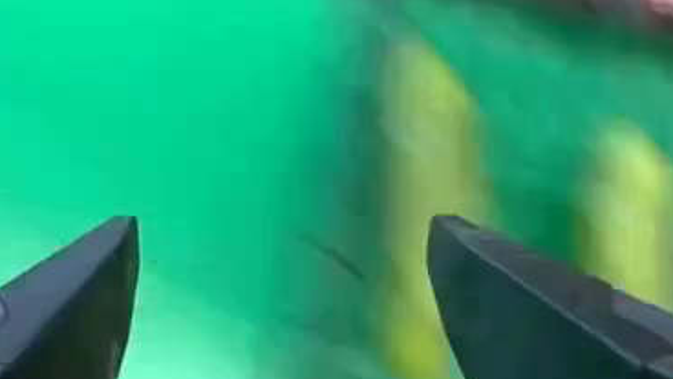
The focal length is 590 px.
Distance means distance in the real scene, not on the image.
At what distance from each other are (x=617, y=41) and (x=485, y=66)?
7.8cm

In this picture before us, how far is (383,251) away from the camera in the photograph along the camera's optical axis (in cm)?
33.4

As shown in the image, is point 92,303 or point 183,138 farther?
point 183,138

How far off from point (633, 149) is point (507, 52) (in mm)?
85

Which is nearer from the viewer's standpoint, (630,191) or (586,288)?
(586,288)

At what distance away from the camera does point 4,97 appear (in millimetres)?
325

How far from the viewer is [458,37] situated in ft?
1.18

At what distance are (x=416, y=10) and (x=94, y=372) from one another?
320mm

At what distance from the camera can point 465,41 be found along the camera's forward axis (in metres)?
0.36

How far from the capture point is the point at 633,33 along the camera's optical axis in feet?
1.21

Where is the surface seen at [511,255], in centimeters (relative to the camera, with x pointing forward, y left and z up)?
(9.4, -2.5, -1.0)

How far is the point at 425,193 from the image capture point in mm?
341

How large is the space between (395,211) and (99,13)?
0.694ft

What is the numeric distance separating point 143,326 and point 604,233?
0.794 ft

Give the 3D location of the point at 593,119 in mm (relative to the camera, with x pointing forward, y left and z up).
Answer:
(358, -142, 40)

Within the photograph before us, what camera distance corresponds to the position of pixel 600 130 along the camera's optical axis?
1.170ft

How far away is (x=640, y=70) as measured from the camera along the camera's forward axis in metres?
0.37

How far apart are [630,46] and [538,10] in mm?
56

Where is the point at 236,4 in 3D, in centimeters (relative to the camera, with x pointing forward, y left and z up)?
(34.9, 6.0, 11.2)

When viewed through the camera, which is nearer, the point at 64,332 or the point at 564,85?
the point at 64,332

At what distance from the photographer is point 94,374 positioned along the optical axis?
7.9cm
